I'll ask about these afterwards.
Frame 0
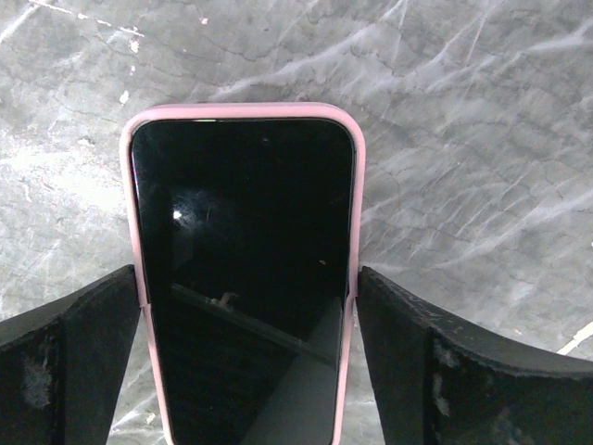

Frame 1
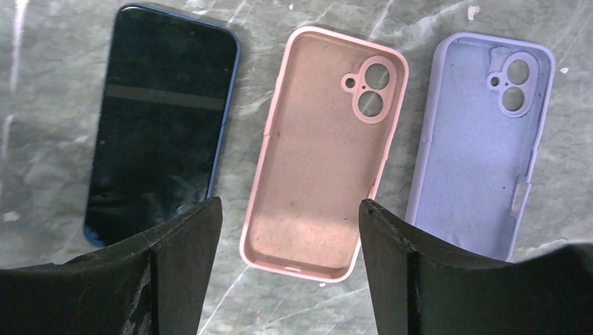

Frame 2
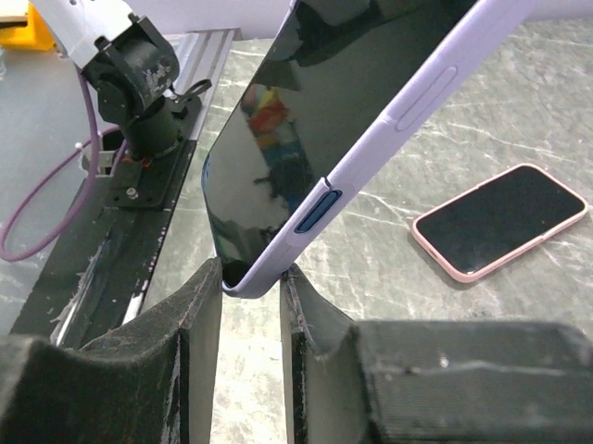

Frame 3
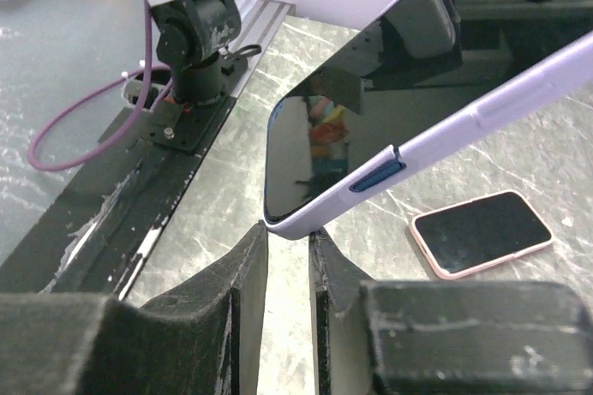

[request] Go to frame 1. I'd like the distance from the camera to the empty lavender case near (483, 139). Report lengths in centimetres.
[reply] 20.0 cm.
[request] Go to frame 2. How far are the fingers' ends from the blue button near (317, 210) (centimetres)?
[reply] It's 4.8 cm.
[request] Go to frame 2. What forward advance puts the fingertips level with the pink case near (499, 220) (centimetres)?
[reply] About 15.5 cm along the axis.
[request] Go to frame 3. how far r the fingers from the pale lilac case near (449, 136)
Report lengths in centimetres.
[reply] It's 7.5 cm.
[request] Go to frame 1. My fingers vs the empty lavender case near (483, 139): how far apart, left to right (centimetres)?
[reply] It comes to 12.6 cm right.
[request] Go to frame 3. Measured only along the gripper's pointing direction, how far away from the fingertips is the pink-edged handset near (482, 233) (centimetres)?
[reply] Roughly 13.8 cm.
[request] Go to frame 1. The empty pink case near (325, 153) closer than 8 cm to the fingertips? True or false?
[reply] True
